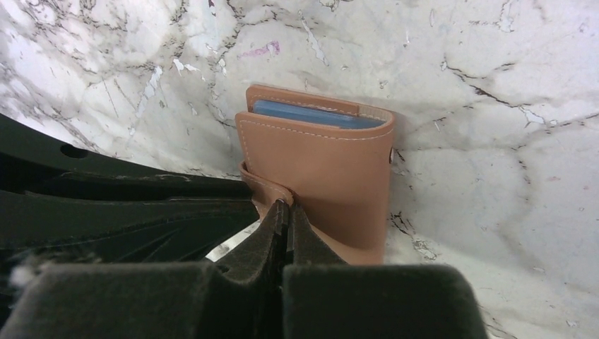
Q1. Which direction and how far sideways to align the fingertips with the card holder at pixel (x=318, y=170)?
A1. Right 1.2 centimetres.

